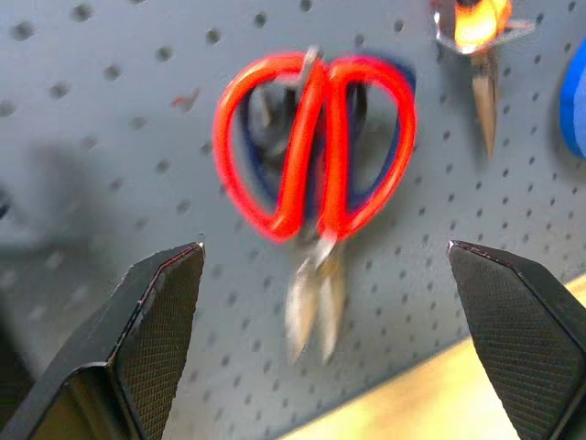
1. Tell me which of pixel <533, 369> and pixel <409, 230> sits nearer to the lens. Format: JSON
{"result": "pixel <533, 369>"}
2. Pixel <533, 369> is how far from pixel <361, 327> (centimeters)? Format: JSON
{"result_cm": 23.6}
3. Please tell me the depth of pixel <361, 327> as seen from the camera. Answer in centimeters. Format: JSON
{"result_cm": 29.7}
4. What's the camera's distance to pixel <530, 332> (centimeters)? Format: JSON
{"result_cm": 6.9}
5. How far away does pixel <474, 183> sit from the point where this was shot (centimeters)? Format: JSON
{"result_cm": 25.4}
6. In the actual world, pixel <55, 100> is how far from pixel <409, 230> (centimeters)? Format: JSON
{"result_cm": 22.4}
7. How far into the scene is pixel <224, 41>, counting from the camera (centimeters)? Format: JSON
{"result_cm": 17.4}
